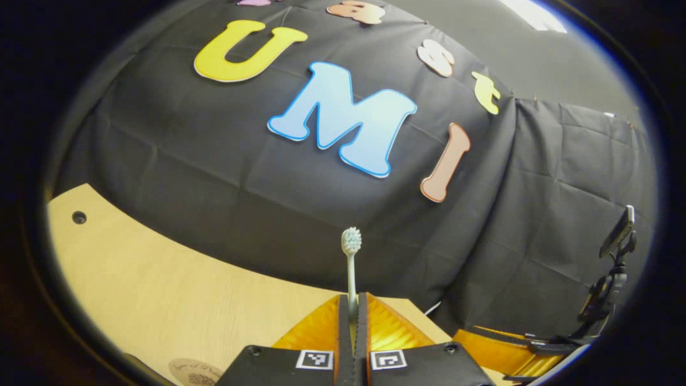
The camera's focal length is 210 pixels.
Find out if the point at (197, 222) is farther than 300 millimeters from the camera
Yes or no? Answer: Yes.
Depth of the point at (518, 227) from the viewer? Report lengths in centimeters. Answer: 63.8
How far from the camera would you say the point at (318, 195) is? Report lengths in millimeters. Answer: 613
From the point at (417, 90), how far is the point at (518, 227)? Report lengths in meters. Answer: 0.772
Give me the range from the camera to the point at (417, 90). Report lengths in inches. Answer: 25.6
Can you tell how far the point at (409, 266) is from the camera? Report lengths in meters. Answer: 0.707
